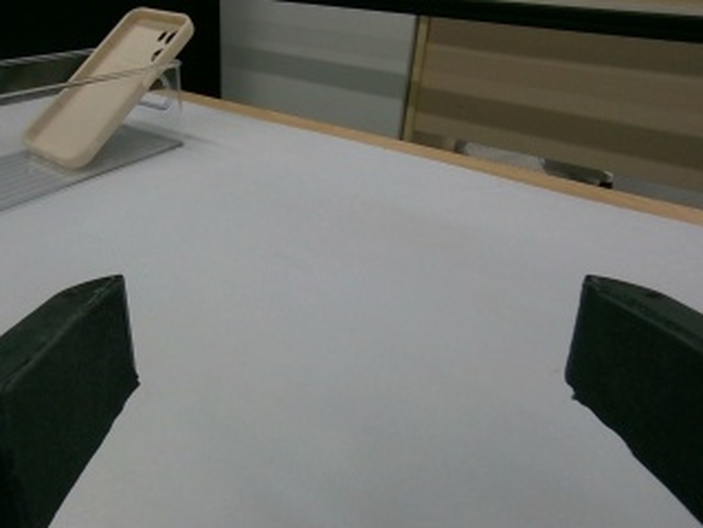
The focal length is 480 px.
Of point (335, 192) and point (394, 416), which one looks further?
point (335, 192)

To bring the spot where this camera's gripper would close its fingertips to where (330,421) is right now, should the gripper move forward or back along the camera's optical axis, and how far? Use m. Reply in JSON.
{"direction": "forward", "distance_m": 0.077}

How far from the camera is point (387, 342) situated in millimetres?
232

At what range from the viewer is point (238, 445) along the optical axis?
0.175 m

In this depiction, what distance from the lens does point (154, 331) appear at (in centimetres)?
22.0

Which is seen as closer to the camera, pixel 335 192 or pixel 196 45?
pixel 335 192

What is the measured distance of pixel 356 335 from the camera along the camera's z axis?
234 millimetres

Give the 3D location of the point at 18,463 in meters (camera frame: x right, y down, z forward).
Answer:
(-0.041, 0.025, 0.055)

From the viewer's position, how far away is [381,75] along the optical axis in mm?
1494

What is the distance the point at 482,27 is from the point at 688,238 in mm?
1157

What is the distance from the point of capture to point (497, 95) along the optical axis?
139.7cm

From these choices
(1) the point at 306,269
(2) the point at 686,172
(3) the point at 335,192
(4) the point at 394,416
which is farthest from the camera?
(2) the point at 686,172

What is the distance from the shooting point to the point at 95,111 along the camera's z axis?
366mm

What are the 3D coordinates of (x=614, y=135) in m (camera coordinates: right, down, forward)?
(0.683, -0.337, 1.313)

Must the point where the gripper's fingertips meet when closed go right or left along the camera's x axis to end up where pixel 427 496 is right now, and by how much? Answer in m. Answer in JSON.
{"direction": "right", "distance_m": 0.028}

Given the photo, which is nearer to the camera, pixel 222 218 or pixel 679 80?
pixel 222 218

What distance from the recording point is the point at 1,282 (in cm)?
23.8

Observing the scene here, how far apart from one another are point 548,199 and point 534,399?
0.731 feet

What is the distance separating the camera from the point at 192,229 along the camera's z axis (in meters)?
0.303

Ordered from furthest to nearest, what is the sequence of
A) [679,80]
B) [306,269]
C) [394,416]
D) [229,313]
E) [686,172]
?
[686,172], [679,80], [306,269], [229,313], [394,416]

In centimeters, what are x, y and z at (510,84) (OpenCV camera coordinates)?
(43.7, -49.7, 136.5)

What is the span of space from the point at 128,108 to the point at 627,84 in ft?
4.144

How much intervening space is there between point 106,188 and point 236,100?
1.591 metres

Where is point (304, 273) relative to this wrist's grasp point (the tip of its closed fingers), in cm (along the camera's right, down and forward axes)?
(-2.6, -0.1, 16.0)

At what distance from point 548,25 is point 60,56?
92.3 centimetres

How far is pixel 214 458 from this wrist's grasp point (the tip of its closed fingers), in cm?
9.8

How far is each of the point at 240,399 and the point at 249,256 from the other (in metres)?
0.110
